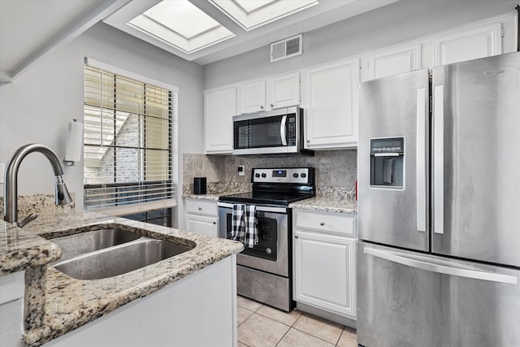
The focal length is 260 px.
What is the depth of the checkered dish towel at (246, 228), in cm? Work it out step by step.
Endpoints: (244, 203), (244, 246)
True span ≈ 38.3 cm
Span in the image = 246 - 203 = 43 px
Distance = focal length * true span / span in the image = 260 * 38.3 / 43 = 231.6 cm
